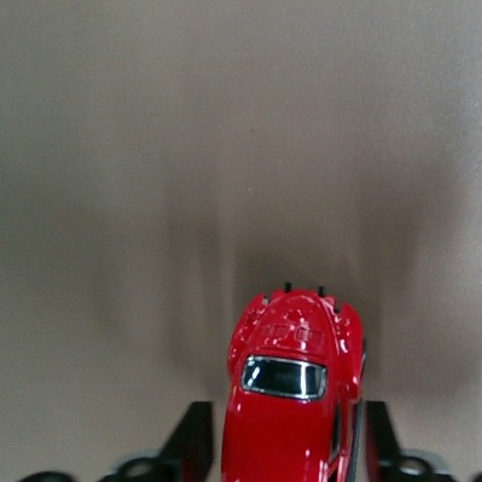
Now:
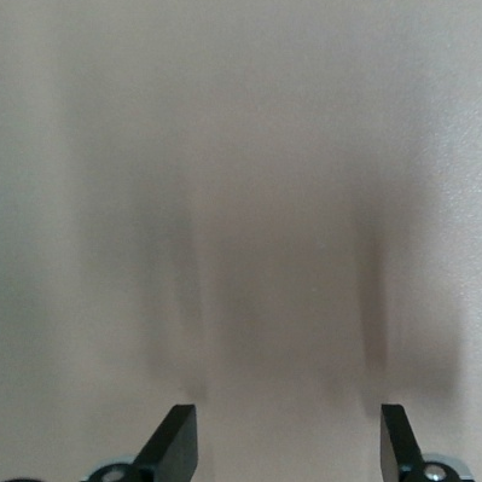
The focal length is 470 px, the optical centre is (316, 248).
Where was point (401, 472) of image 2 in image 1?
on the gripper
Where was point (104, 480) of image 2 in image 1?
on the gripper
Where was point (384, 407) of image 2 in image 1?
on the gripper
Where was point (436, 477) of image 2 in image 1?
on the gripper
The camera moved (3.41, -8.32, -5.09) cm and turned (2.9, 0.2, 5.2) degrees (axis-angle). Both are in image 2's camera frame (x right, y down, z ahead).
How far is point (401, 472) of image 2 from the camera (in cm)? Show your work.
In image 1: it moves with the camera, so can't triangulate
Depth ≈ 11.5 cm
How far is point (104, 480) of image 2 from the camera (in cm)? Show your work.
In image 1: it moves with the camera, so can't triangulate
Depth ≈ 11.0 cm
